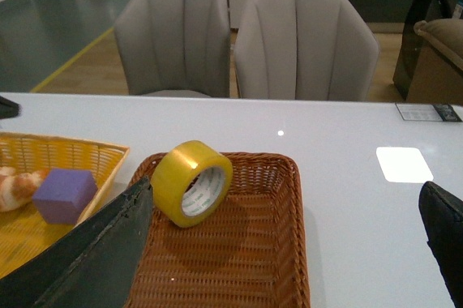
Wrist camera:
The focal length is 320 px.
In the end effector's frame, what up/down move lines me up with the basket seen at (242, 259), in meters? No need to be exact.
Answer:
0.31 meters down
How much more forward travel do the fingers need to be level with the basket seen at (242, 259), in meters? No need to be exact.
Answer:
about 0.20 meters
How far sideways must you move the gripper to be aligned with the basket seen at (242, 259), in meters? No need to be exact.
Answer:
0.03 meters left
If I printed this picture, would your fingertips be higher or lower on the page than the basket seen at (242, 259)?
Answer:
higher
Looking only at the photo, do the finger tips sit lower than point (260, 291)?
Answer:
no
